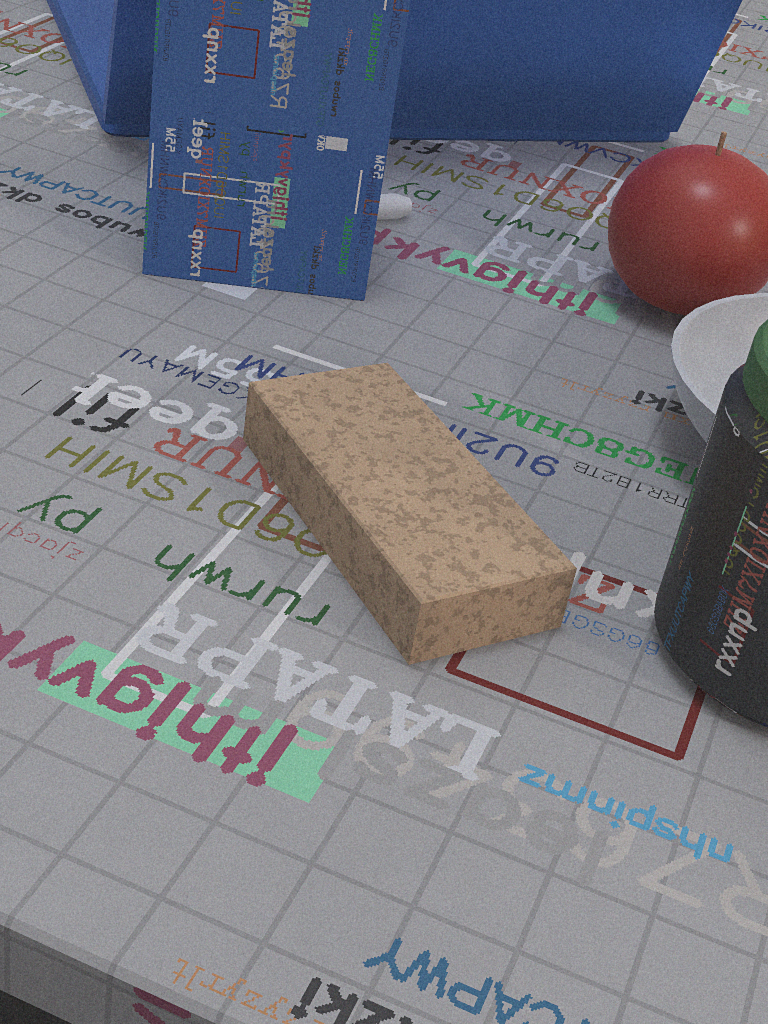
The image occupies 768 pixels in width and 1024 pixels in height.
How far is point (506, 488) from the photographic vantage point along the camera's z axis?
0.54 m

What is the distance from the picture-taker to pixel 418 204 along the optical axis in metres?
0.73

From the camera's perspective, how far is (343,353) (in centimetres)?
60.1

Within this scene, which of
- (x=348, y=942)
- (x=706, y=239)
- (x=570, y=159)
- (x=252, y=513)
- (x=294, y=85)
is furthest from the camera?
(x=570, y=159)

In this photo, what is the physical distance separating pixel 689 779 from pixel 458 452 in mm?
140

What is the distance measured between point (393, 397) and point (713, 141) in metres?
0.43

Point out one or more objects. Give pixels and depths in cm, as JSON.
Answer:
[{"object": "box", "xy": [406, 511], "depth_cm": 47.2}]

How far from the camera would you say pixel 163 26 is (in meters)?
0.57

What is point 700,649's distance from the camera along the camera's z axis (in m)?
0.45

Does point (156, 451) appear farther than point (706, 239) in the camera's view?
No

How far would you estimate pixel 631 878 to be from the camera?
1.295 feet

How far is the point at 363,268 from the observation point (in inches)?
24.82

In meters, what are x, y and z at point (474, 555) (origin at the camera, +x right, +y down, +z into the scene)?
(0.028, 0.014, 0.458)

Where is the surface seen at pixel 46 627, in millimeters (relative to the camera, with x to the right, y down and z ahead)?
(-102, 35, 442)

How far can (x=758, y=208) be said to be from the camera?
63.0 centimetres

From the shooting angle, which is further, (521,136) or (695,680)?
(521,136)

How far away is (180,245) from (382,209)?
0.12 m

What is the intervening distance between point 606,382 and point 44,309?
0.764 ft
